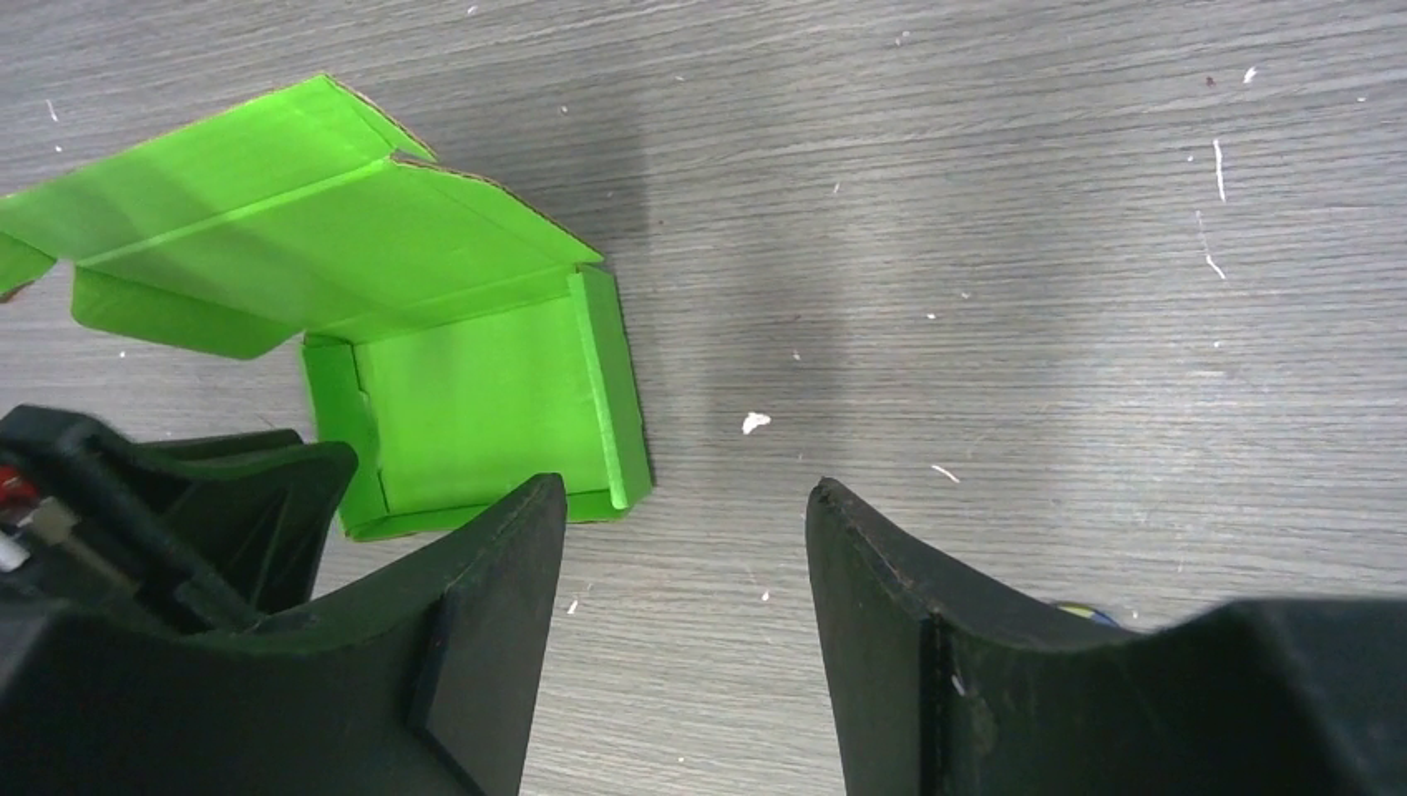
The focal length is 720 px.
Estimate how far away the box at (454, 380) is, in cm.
19.1
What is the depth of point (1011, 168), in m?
0.215
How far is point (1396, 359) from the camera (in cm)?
19.1
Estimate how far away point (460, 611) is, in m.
0.085
